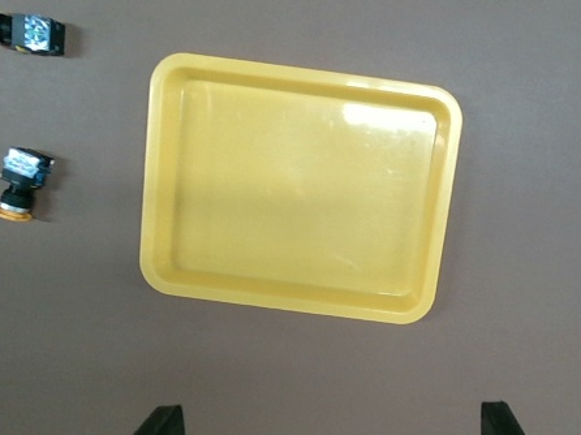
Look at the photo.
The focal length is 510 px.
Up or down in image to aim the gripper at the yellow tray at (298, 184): up
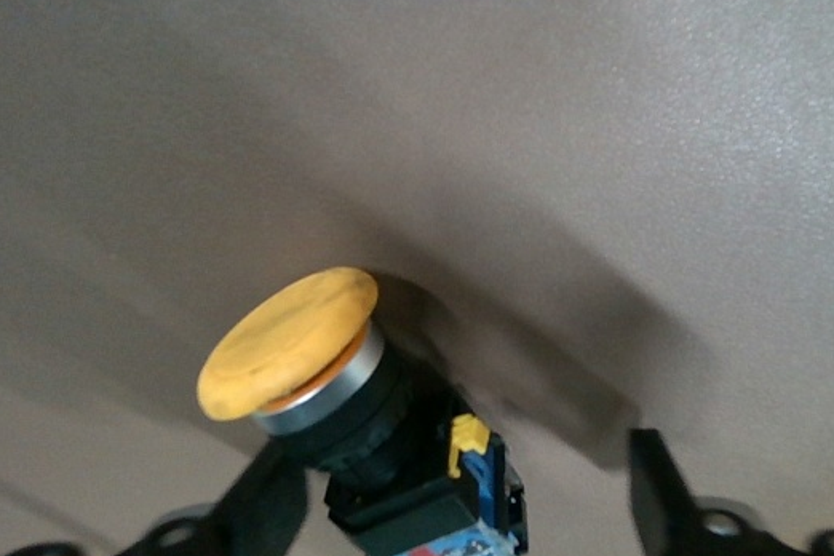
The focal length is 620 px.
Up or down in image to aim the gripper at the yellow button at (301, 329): up
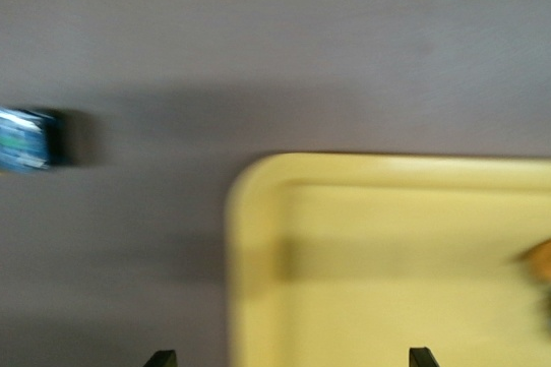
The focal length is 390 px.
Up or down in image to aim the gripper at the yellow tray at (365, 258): up
